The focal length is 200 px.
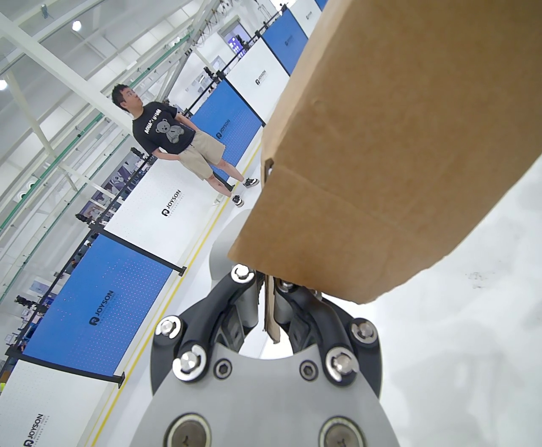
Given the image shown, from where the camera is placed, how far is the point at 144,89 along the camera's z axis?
452.0cm

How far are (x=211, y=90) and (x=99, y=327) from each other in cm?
348.7

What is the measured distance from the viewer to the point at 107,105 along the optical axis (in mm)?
2294

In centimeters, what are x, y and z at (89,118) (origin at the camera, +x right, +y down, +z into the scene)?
(-343.9, -218.0, 378.1)

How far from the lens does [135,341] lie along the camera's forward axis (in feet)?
7.60

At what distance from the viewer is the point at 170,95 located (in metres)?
4.91

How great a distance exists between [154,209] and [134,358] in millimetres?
1761

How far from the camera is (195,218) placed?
9.129 ft

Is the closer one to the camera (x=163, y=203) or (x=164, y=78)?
(x=163, y=203)

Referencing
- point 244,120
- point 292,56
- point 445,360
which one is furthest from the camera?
point 292,56

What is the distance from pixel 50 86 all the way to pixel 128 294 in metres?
4.07

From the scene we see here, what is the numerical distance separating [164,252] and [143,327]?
934 mm

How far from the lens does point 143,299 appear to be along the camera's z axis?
2372 mm

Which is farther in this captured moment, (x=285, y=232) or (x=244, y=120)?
(x=244, y=120)

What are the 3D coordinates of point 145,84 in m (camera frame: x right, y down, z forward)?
(-2.822, -3.431, 4.634)

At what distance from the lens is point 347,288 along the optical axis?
0.286ft

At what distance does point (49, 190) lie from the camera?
3.52m

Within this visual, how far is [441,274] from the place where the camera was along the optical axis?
285 mm

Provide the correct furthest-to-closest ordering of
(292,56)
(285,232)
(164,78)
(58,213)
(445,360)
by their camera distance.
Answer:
(164,78), (292,56), (58,213), (445,360), (285,232)

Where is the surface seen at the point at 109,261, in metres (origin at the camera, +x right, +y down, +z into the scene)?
(-1.694, 0.365, 2.166)

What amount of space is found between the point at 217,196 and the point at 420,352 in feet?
9.76

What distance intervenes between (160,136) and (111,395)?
2899 millimetres

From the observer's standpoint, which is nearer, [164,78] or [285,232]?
[285,232]
